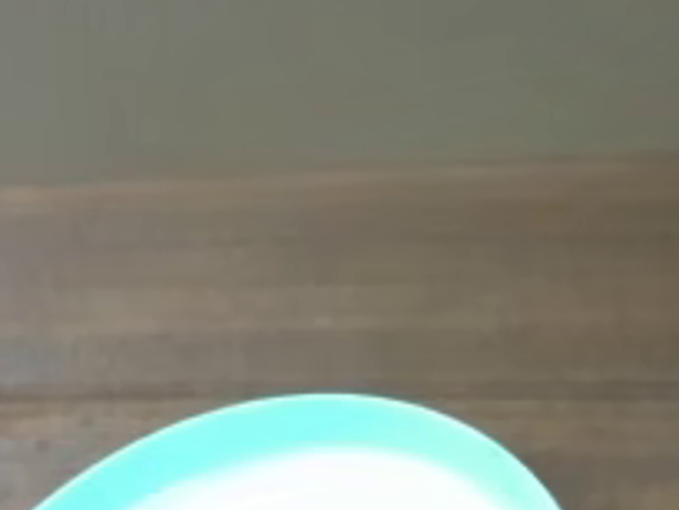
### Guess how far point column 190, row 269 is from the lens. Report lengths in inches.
Point column 190, row 269 lies at roughly 23.0in from the camera.

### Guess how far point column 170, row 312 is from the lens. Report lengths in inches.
Point column 170, row 312 lies at roughly 21.4in from the camera.

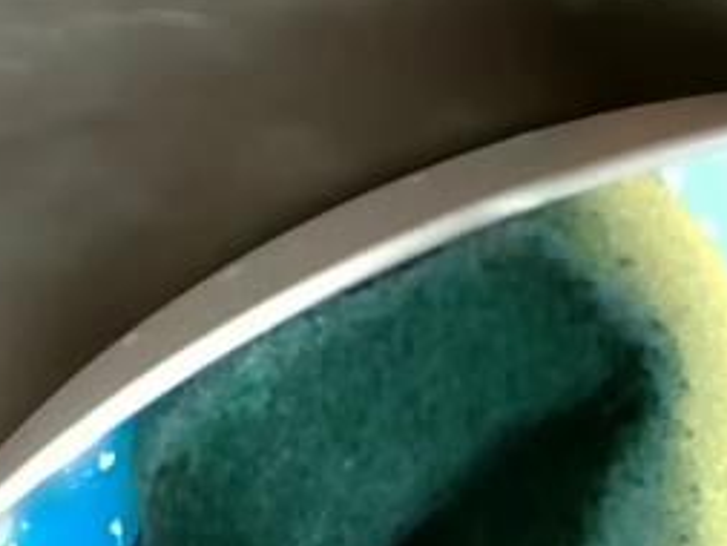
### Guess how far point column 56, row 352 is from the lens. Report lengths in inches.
Point column 56, row 352 lies at roughly 3.3in from the camera.

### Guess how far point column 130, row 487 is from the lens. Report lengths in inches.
Point column 130, row 487 lies at roughly 3.2in from the camera.

